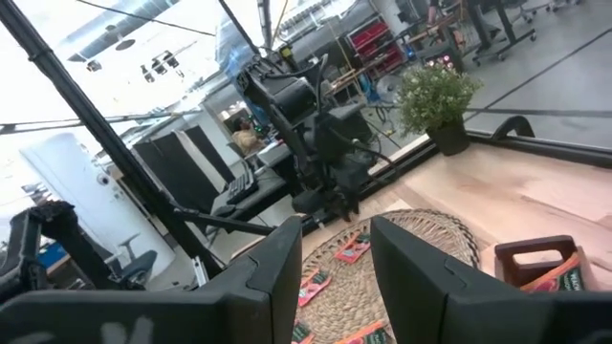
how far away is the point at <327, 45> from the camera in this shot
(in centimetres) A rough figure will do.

418

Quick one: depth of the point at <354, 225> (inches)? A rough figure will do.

27

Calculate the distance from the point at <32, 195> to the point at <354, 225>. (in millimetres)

4095

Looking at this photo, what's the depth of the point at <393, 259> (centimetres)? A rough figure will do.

8

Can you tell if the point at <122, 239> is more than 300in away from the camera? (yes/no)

no

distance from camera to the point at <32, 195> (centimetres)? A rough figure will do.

337

